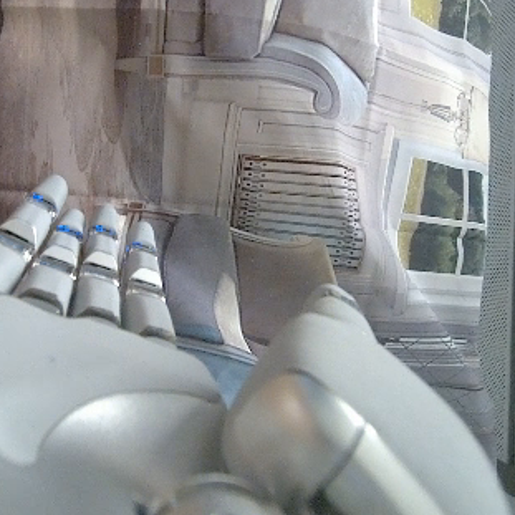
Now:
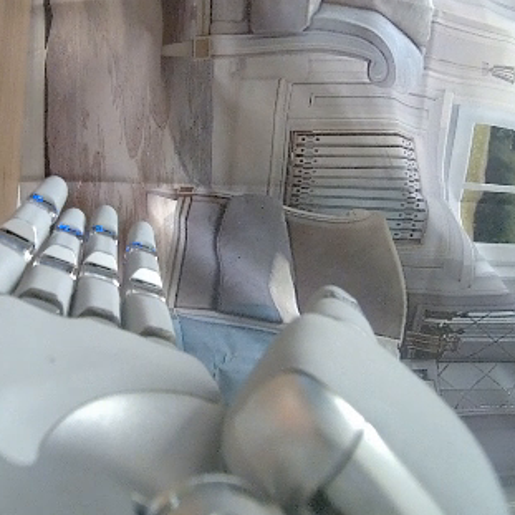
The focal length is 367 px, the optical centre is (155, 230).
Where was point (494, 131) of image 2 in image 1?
[430, 166]
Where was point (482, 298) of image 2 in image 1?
[413, 325]
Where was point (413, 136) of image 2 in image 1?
[354, 167]
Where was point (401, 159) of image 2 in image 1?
[342, 189]
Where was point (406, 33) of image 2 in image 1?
[352, 68]
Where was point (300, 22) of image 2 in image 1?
[252, 49]
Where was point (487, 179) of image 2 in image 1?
[423, 211]
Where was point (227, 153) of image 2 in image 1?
[177, 172]
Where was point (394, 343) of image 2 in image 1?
hidden
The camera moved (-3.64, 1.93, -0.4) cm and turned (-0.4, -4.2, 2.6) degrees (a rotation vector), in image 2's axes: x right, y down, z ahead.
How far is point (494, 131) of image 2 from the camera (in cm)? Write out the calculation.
Same point in image 1: (430, 166)
Lens distortion: small, but non-square pixels can throw off triangulation
Depth: about 55.6 cm
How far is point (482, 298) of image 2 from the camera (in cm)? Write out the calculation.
Same point in image 1: (413, 325)
Lens distortion: small, but non-square pixels can throw off triangulation
Depth: about 52.3 cm
